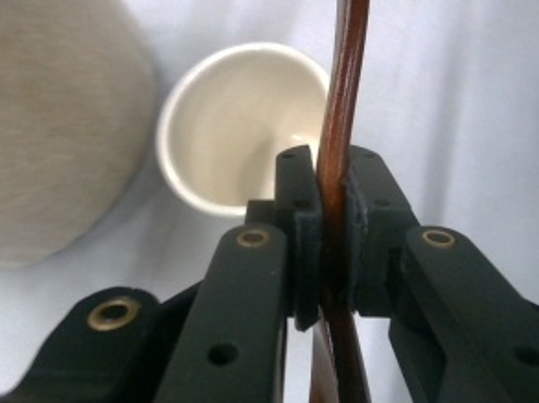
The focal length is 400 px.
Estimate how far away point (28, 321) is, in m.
0.21
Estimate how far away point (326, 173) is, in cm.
10.2
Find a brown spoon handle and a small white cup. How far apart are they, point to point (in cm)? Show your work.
Brown spoon handle: pixel (339, 107), depth ≈ 9.9 cm
Small white cup: pixel (241, 126), depth ≈ 17.4 cm
Offset in the image plane ≈ 3.7 cm
Depth offset = 17.4 − 9.9 = 7.5 cm
Total distance = √(offset in the image plane² + depth offset²) = √(3.7² + 7.5²) = 8.4 cm
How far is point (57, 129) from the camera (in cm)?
14.8
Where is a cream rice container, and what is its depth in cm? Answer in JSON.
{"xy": [8, 135], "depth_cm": 13.3}
